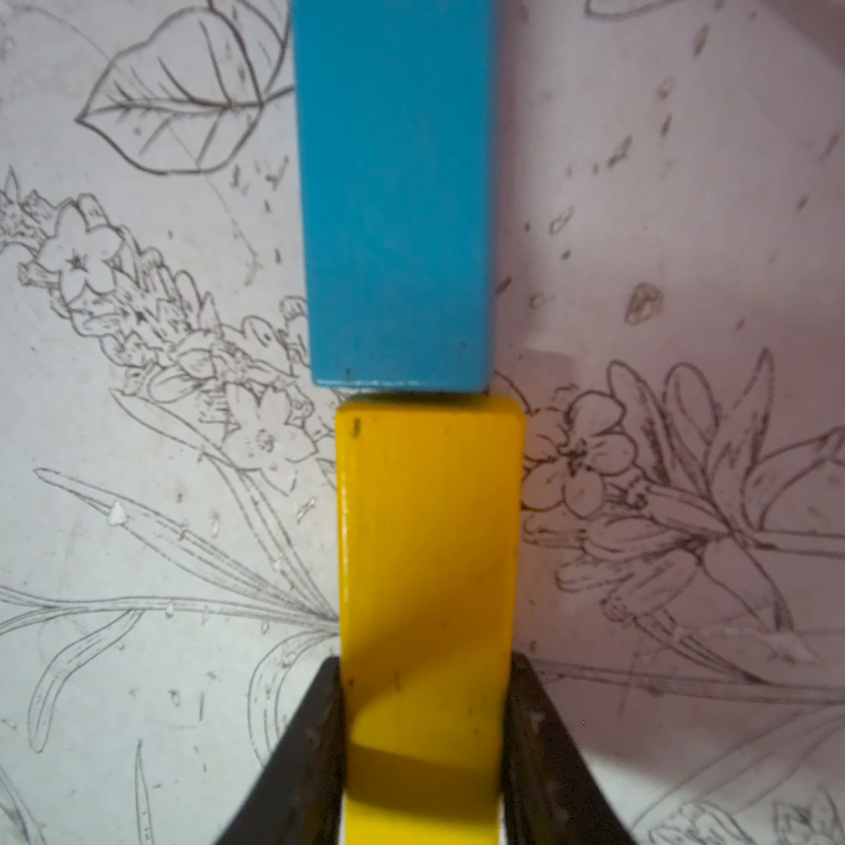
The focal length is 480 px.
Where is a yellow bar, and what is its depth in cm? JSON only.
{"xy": [427, 462], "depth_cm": 7.5}
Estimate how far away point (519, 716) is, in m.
0.077
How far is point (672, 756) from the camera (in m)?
0.093
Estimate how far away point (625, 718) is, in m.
0.094
